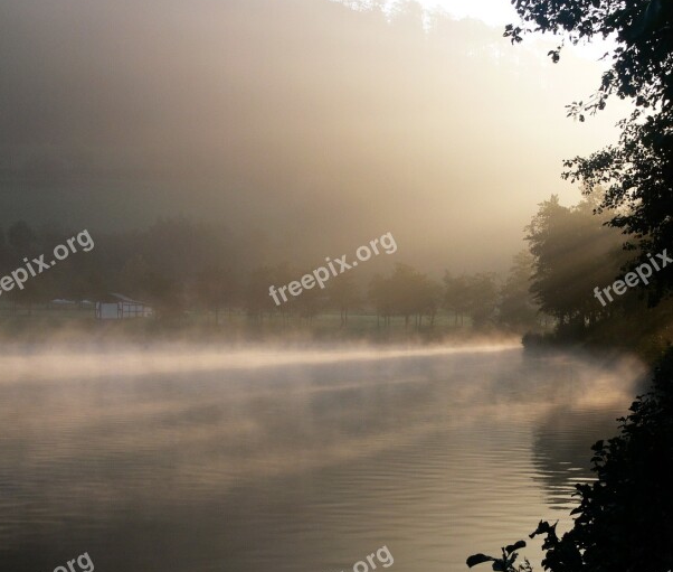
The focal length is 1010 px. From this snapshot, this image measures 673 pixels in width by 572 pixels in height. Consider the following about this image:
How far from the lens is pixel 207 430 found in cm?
3688

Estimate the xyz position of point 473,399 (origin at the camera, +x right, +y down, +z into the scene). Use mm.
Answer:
(6901, 5691, 50578)

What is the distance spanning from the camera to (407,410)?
44.7 m

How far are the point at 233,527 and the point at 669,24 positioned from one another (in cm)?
1296

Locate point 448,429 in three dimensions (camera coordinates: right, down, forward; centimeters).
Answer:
(410, 523, 3668)

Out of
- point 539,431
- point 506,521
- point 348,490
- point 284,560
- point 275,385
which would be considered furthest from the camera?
point 275,385

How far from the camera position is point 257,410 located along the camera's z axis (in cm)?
4563

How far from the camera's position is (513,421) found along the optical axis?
39298mm

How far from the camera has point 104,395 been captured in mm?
53702

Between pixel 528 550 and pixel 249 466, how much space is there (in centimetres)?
1258

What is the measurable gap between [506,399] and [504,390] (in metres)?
6.49

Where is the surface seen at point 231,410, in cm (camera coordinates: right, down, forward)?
(-473, 562, 4569)

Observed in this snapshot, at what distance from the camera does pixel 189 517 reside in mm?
19917

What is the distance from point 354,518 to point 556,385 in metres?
40.4

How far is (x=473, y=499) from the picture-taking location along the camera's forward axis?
70.2 ft

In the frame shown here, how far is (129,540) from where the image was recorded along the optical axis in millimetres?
17873

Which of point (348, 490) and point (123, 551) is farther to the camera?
point (348, 490)

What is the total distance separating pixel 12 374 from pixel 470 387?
3565cm

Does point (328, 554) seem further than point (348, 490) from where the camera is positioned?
No

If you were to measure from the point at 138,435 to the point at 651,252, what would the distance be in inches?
722

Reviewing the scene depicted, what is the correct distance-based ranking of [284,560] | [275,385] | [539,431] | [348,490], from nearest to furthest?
[284,560] < [348,490] < [539,431] < [275,385]

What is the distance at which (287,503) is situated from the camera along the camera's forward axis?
21499mm

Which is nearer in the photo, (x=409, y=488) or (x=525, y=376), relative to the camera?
(x=409, y=488)
